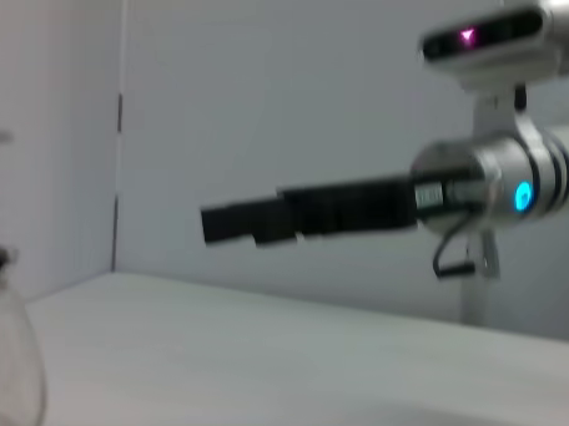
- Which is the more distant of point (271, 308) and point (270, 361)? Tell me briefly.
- point (271, 308)
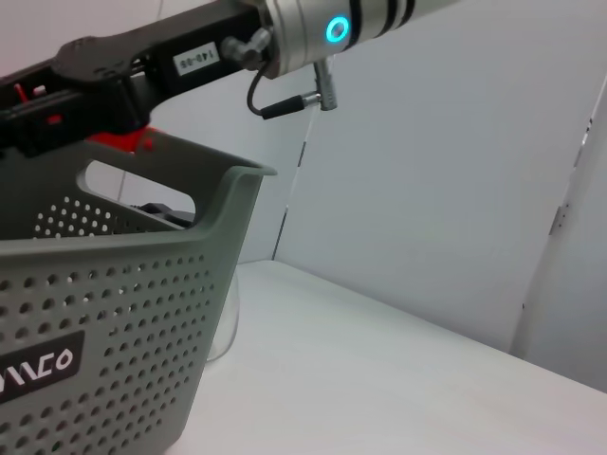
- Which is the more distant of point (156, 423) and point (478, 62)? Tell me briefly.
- point (478, 62)
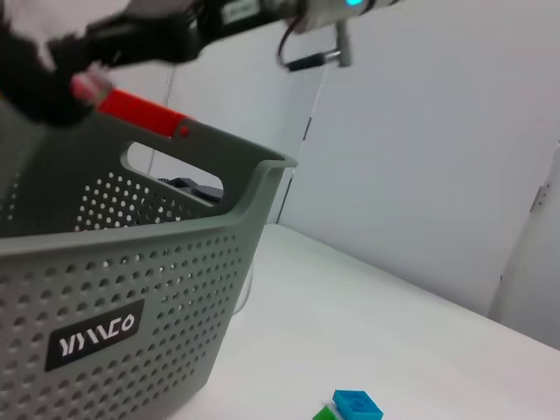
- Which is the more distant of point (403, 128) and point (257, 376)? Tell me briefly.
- point (403, 128)
